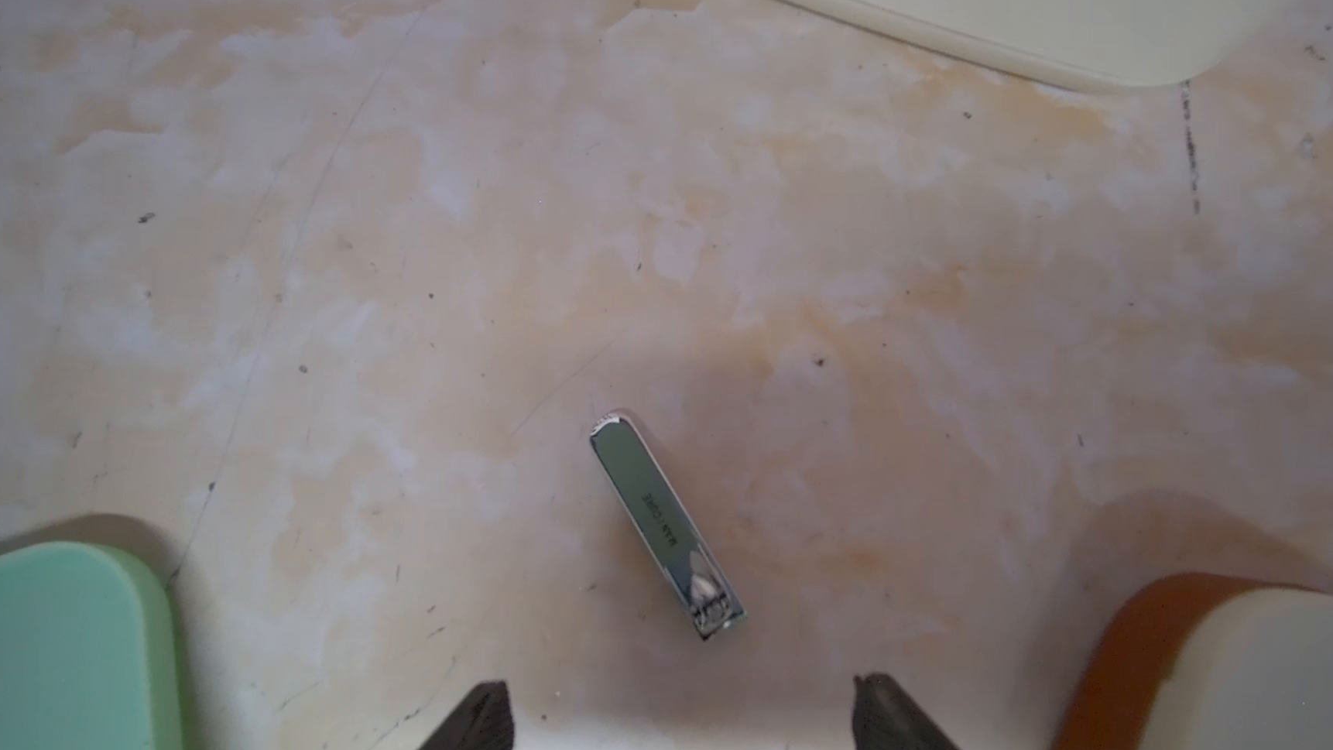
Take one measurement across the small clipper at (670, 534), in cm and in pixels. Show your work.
True span ≈ 6.0 cm
Edges: (606, 416), (722, 628)
Span in pixels = √((722 - 606)² + (628 - 416)²) = 242 px
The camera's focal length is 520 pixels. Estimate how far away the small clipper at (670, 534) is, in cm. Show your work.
Distance = focal length × true span / span in pixels = 520 × 6.0 / 242 = 12.9 cm
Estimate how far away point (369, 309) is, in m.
0.144
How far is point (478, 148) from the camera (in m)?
0.152
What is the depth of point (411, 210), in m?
0.148
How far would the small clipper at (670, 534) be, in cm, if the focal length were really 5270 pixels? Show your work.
Distance = focal length × true span / span in pixels = 5270 × 6.0 / 242 = 130.7 cm
